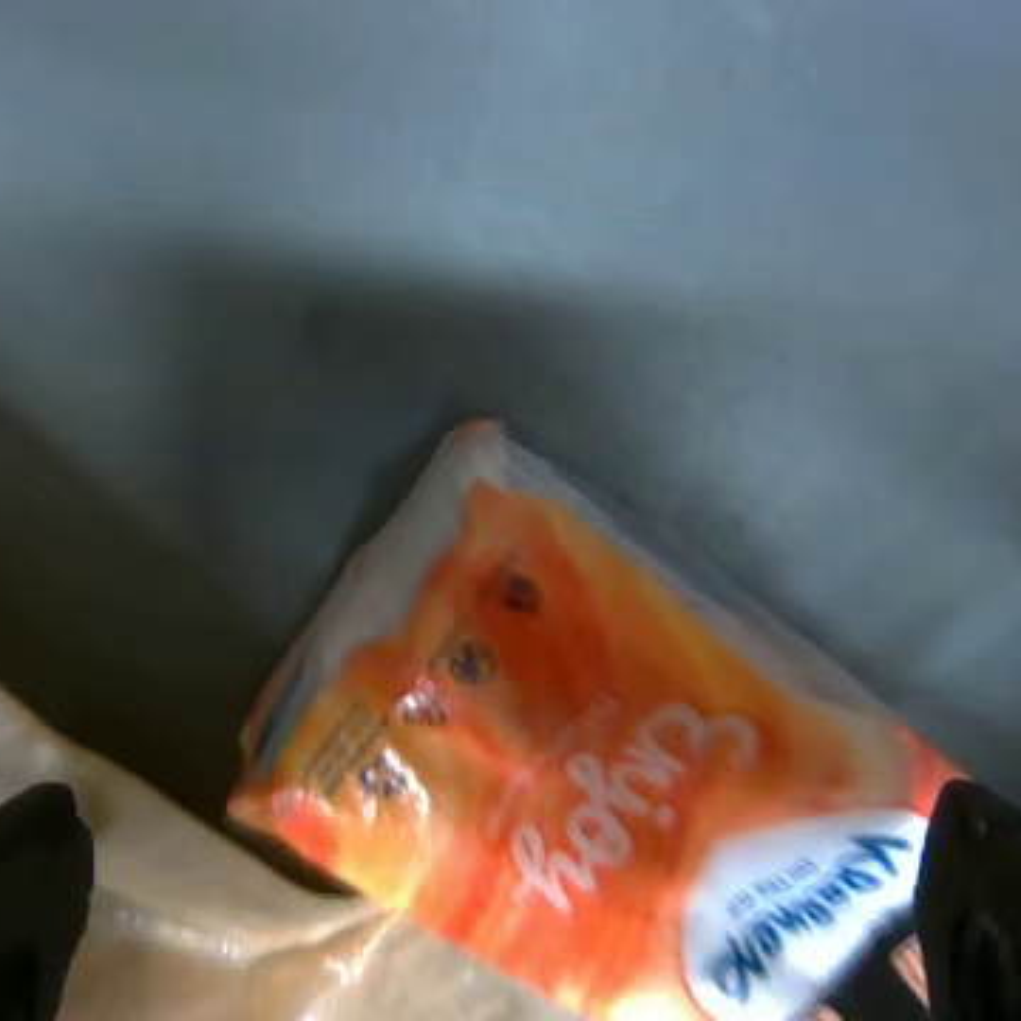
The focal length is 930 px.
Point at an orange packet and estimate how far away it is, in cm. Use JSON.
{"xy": [577, 764], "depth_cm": 9.9}
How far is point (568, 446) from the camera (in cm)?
11.4
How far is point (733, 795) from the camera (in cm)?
10.2
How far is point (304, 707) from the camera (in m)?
0.101
